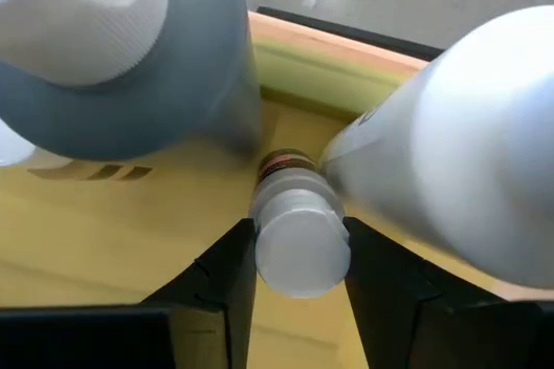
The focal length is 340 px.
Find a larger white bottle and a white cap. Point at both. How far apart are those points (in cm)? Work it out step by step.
Larger white bottle: at (474, 158), depth ≈ 5.0 cm
White cap: at (73, 37), depth ≈ 4.0 cm
Gap across the image ≈ 5.5 cm
Depth gap = 5.0 - 4.0 = 1.0 cm
Distance = sqrt(gap across the image^2 + depth gap^2) = sqrt(5.5^2 + 1.0^2) = 5.6 cm
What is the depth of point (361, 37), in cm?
19.0
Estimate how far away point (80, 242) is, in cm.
19.0
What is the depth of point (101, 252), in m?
0.190
